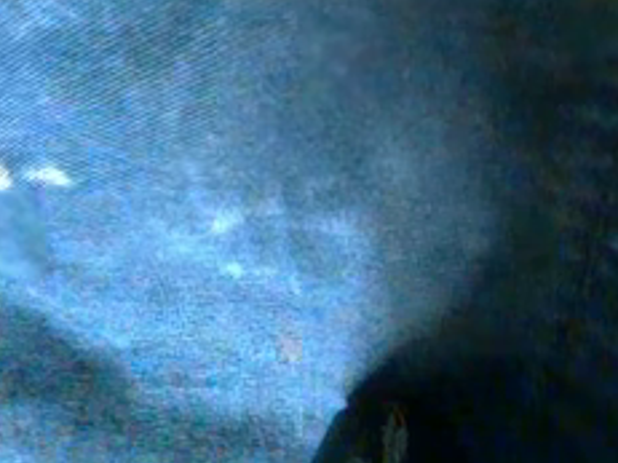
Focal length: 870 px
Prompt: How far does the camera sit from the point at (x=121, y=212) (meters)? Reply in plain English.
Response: Measured from the camera, the point at (x=121, y=212) is 0.095m away.

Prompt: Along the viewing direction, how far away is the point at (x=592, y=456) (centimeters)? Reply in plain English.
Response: Looking through the camera, the point at (x=592, y=456) is about 8.1cm away.

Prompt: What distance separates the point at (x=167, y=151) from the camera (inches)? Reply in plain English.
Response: The camera sees the point at (x=167, y=151) at a depth of 3.4in.

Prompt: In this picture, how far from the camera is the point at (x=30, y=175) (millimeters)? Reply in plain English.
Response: In this image, the depth of the point at (x=30, y=175) is roughly 99mm.

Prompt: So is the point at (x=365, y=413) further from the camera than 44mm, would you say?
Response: Yes.

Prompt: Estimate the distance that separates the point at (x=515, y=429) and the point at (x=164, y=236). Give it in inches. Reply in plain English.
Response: Measured in 3D, the distance from the point at (x=515, y=429) to the point at (x=164, y=236) is 1.6in.

